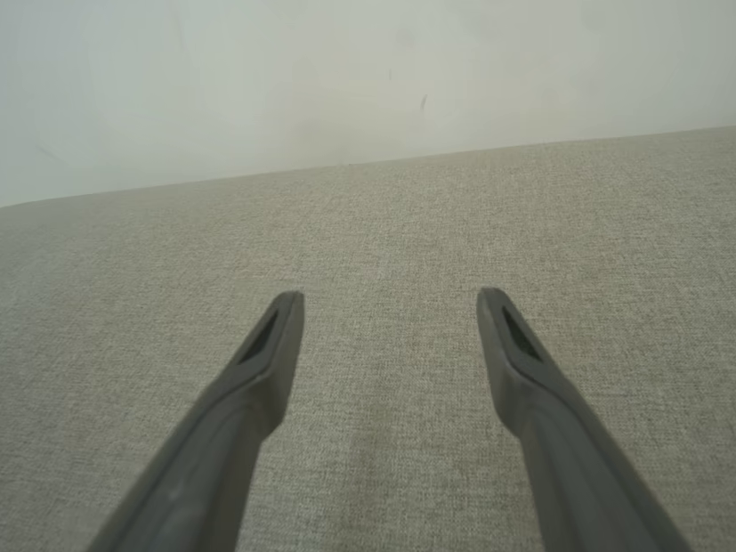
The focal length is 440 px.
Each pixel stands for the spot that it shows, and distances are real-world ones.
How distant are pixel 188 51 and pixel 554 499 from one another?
0.588 metres

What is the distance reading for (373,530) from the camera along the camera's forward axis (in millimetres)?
134

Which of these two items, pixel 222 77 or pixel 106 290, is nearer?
pixel 106 290

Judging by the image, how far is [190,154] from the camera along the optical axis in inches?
23.72

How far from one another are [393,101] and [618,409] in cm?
43.1

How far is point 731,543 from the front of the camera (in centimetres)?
10.5

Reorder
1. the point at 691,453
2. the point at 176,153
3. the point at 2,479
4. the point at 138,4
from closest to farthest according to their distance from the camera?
the point at 691,453 < the point at 2,479 < the point at 138,4 < the point at 176,153

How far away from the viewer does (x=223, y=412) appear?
7.7cm

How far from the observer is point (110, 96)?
0.580m

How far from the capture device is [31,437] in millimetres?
198

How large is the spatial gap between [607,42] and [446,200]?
0.932ft

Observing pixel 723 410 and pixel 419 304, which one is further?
pixel 419 304

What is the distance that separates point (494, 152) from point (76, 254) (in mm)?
320

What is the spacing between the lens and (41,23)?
0.544 metres

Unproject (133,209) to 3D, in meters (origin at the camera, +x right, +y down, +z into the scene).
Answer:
(-0.197, -0.056, 0.389)

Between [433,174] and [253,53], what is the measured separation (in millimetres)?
303

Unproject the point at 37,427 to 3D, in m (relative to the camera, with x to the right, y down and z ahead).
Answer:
(-0.147, 0.068, 0.202)

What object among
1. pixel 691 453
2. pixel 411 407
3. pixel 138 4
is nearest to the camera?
pixel 691 453

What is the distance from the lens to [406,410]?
162mm

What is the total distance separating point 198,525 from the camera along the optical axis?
0.197 ft

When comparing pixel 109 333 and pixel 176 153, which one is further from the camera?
pixel 176 153

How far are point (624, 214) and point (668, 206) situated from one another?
0.084 feet

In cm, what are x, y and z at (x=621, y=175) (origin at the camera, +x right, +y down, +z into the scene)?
(15.8, -6.3, 25.9)
